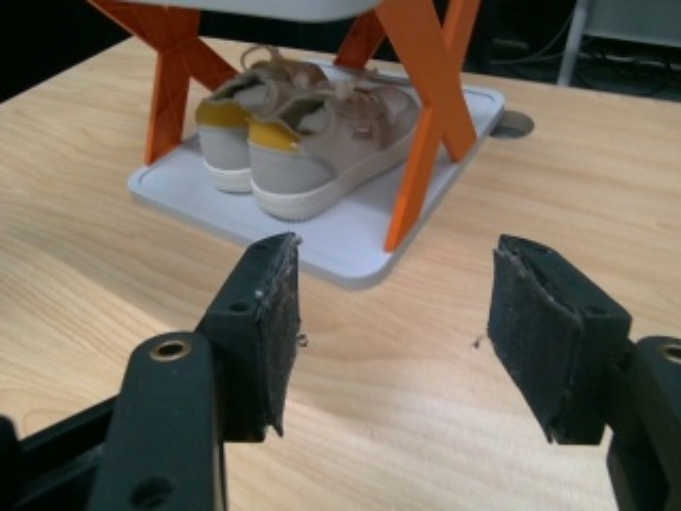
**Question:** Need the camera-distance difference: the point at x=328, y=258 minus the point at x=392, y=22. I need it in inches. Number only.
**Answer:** 3.6

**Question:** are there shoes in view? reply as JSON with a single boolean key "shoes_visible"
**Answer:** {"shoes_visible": true}

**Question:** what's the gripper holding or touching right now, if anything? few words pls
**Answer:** Nothing, it's open and empty

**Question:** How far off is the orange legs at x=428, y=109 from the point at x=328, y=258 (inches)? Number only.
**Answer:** 4.3

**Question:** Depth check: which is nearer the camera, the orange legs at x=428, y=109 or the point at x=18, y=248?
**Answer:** orange legs at x=428, y=109

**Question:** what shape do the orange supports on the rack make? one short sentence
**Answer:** They cross to form an X shape.

